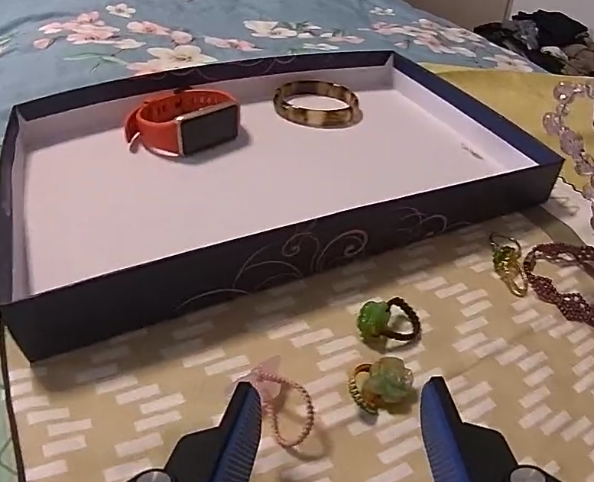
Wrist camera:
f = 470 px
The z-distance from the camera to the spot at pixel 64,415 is 0.142 m.
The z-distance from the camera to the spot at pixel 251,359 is 0.169 m.
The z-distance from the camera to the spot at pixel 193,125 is 0.260 m.
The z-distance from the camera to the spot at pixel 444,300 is 0.199 m.
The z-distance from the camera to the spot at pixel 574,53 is 1.424 m.
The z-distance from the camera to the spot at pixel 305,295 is 0.196 m.
